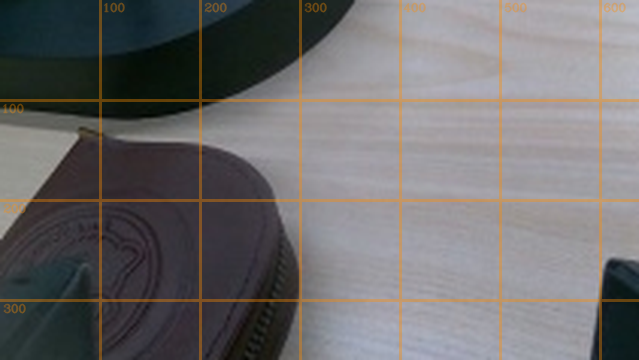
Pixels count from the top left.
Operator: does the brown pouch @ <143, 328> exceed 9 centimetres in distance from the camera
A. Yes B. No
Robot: A.
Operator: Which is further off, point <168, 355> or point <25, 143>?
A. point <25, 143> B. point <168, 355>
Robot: A.
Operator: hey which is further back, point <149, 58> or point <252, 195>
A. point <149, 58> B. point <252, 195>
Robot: A.
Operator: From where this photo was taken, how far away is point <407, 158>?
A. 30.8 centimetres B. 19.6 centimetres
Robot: B.
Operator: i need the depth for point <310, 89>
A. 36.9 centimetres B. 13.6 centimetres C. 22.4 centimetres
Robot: C.
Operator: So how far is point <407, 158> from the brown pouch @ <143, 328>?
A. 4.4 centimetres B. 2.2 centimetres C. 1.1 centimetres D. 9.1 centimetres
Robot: D.
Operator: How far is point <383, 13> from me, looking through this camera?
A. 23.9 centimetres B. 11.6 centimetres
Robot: A.
